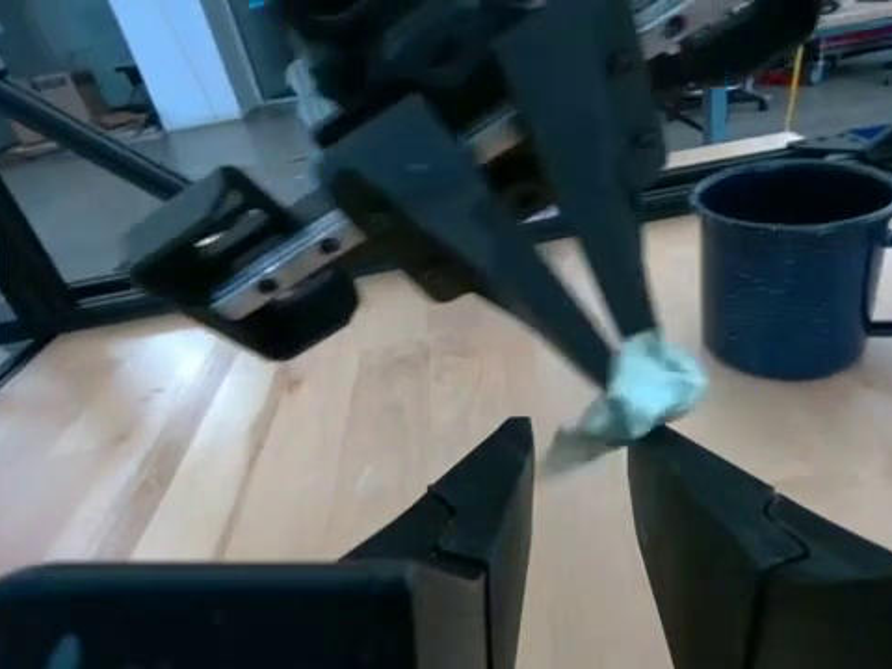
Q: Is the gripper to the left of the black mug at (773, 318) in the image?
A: yes
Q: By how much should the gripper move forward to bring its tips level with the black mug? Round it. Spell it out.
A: eighteen centimetres
